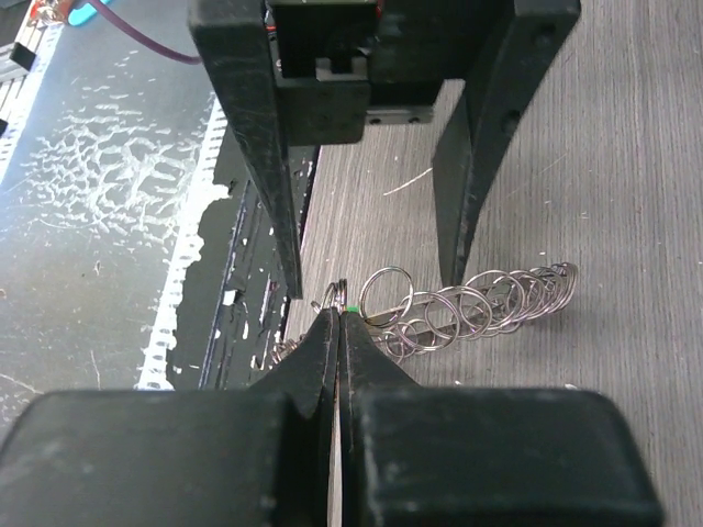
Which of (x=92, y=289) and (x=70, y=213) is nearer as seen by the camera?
(x=92, y=289)

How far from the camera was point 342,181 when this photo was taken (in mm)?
343

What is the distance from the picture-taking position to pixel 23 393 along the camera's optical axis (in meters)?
0.411

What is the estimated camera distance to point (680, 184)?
0.247m

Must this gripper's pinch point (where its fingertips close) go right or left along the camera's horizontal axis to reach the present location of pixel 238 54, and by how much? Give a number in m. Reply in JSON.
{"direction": "left", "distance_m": 0.030}

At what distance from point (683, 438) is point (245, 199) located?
1.099 ft

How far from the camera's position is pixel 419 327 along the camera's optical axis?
270 millimetres

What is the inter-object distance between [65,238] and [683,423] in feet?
1.781

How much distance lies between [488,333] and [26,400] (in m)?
0.426

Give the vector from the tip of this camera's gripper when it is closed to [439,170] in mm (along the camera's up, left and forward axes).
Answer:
(64, -47, 56)

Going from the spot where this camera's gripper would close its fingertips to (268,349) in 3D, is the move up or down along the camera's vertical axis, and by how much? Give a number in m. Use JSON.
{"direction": "down", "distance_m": 0.043}

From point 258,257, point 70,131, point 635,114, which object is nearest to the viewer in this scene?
point 635,114

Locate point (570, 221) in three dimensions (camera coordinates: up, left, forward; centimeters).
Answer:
(2.9, -13.9, 26.5)

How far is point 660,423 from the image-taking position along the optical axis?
0.218 meters

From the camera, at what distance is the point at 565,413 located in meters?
0.033

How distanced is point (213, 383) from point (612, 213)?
0.298 m

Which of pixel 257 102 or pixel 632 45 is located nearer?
pixel 257 102

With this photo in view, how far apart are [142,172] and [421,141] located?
0.291 m

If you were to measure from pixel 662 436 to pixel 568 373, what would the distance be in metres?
0.050

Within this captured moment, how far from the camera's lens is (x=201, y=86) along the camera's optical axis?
1.468ft

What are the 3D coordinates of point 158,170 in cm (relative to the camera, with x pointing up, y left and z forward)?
(9.8, 18.8, 43.2)

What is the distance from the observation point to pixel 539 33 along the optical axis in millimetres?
131

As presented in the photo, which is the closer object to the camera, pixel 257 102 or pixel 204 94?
pixel 257 102

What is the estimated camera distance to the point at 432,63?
0.525ft

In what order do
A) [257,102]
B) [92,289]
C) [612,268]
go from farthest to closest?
[92,289], [612,268], [257,102]

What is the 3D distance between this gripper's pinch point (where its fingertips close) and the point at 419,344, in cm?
12.9

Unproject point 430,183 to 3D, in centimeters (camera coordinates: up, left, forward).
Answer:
(6.1, -6.1, 31.1)
